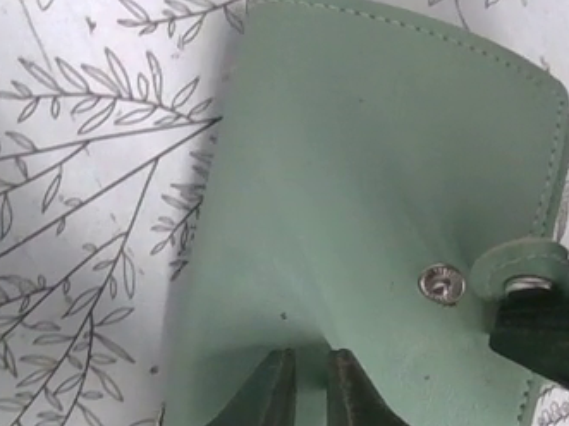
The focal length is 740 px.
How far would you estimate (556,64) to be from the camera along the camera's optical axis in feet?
0.646

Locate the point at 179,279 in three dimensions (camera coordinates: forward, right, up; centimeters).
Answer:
(15.5, -2.2, -1.4)

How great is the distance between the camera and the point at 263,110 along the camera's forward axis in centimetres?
15.1

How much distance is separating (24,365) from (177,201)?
4.4cm

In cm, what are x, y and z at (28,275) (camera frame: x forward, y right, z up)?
(14.3, -4.9, -1.2)

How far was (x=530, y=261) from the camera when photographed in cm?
12.6

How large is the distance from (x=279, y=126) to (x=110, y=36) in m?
0.037

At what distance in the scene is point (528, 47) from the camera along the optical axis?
0.193 metres

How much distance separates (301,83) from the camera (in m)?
0.151

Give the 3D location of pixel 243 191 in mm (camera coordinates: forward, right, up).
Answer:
(150, -8, 4)

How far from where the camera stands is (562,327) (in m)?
0.124

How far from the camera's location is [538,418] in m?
0.193

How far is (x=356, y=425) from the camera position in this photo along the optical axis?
0.098 meters

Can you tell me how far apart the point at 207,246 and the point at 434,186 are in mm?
48

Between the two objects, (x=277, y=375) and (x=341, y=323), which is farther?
(x=341, y=323)

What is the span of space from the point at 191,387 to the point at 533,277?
71 millimetres

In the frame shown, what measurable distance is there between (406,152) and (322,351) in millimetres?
44

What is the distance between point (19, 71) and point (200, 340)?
6.2 centimetres

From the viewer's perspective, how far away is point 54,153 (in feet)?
0.477

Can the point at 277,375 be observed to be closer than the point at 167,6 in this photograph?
Yes

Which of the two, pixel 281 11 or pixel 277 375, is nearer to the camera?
pixel 277 375
